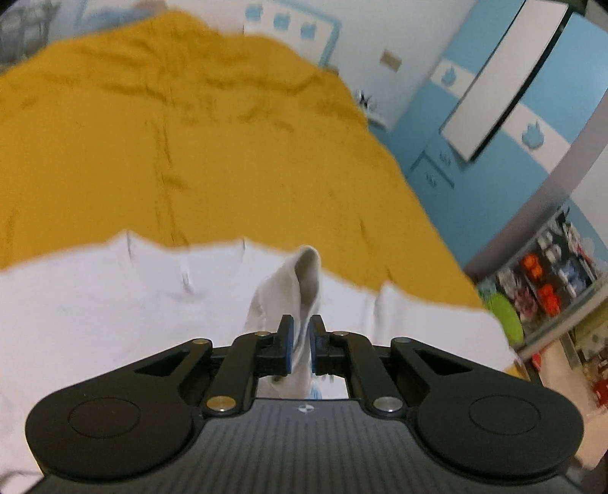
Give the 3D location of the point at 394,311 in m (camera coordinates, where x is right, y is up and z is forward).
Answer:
(0.127, -0.079, 0.377)

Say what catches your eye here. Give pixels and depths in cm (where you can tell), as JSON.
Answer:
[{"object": "yellow bed cover", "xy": [190, 133], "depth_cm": 52.2}, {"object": "toy shelf", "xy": [551, 274]}]

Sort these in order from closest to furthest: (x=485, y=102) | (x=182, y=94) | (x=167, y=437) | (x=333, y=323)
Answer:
(x=167, y=437) < (x=333, y=323) < (x=182, y=94) < (x=485, y=102)

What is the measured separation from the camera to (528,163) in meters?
1.054

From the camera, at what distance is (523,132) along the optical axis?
1.050m

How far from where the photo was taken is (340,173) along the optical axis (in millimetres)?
659

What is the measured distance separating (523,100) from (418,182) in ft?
3.155

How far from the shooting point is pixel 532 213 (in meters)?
1.173

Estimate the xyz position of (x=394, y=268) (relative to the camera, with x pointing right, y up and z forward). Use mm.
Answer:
(160, -24, 485)

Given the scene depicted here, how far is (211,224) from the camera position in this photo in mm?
381

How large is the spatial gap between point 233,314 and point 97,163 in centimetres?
35.7

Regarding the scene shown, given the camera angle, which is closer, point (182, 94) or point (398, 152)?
point (182, 94)

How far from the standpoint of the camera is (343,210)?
21.40 inches

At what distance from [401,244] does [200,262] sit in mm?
392

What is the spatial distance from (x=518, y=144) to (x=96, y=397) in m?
1.703

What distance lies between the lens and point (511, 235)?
130.4 centimetres

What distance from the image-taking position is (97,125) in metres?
0.435

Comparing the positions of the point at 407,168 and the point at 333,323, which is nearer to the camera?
the point at 333,323
